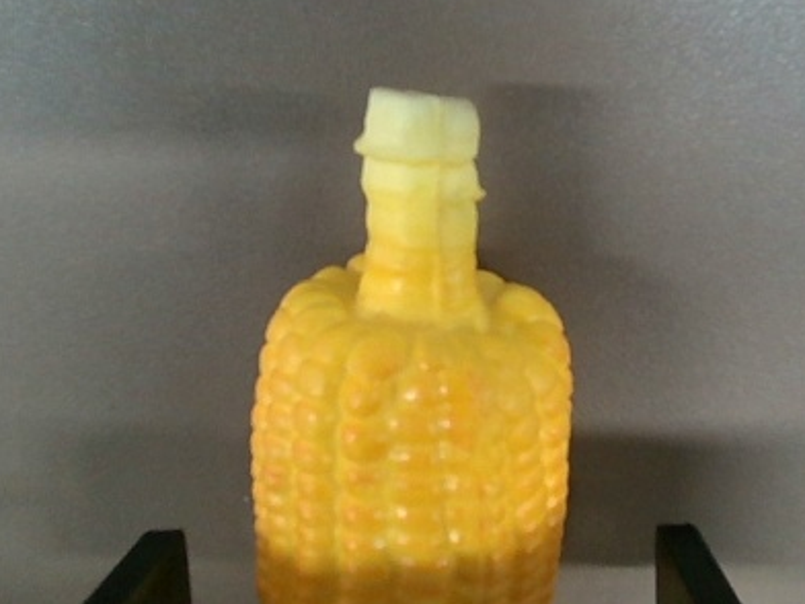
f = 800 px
Q: How far the fingers are from the corn in cm?
A: 6.6 centimetres.
